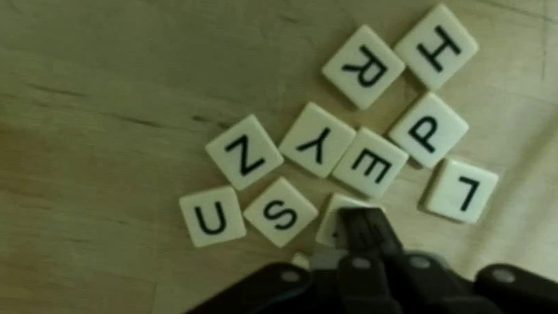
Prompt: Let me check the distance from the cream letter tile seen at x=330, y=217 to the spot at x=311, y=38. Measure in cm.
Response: 6cm.

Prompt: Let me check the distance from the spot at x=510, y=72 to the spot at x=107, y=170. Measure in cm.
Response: 13cm.

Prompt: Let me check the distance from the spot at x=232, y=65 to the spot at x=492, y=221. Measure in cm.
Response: 10cm.

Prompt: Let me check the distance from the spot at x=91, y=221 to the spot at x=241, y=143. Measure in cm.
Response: 6cm.

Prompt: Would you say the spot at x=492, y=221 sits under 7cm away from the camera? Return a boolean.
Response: False

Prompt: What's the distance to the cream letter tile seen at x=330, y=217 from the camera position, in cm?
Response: 17cm.

